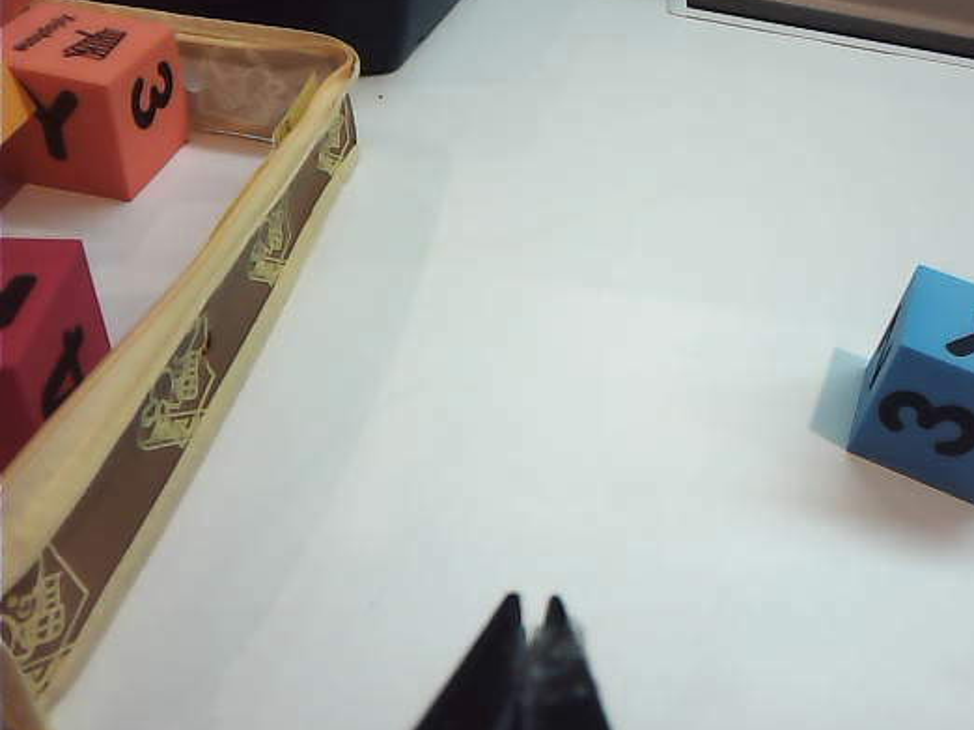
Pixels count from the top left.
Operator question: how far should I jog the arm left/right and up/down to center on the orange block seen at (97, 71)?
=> Left 175 mm, up 1 mm
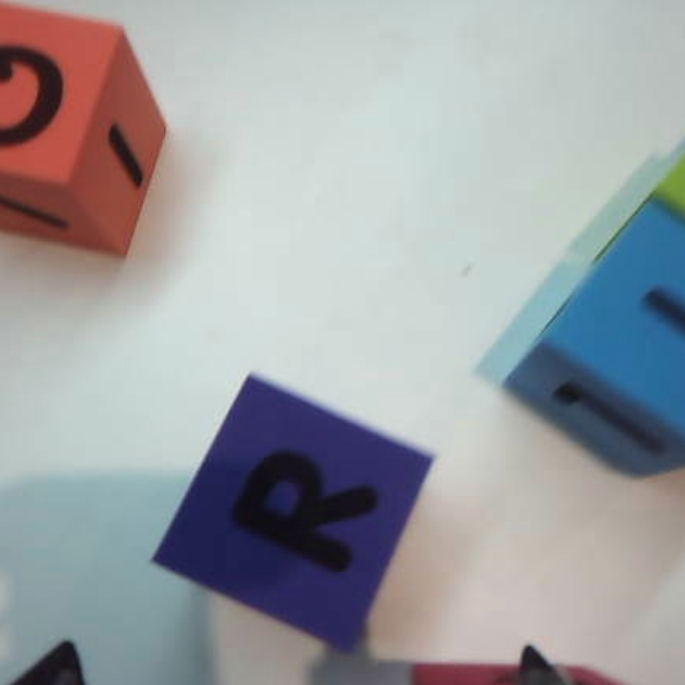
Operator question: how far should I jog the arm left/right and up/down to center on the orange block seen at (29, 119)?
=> Left 81 mm, up 47 mm
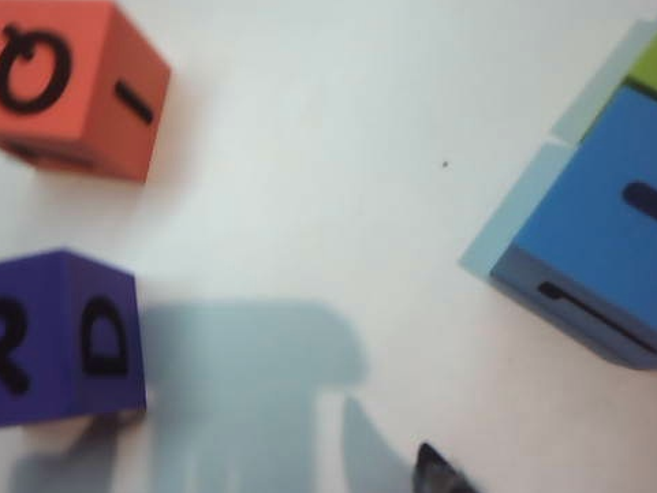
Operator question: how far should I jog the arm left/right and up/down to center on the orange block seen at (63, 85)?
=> Left 51 mm, up 19 mm
